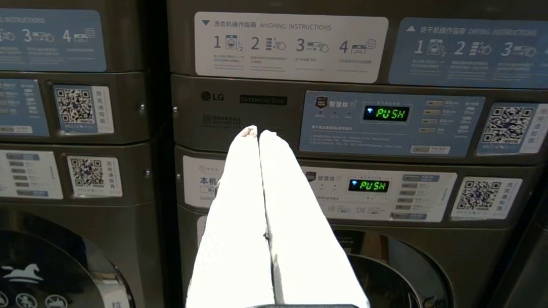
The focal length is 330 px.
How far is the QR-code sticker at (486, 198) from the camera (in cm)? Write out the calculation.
True size ≈ 10.6 cm
Opposite edges: (456, 198), (513, 199)
Size in pixels = √((513 − 456)² + (199 − 198)²) = 57 px
Depth = focal length × true size ÷ size in pixels = 330 × 10.6 ÷ 57 = 61.4 cm
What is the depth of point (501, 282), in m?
0.717
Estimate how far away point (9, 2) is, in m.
0.511
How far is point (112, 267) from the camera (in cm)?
75.1
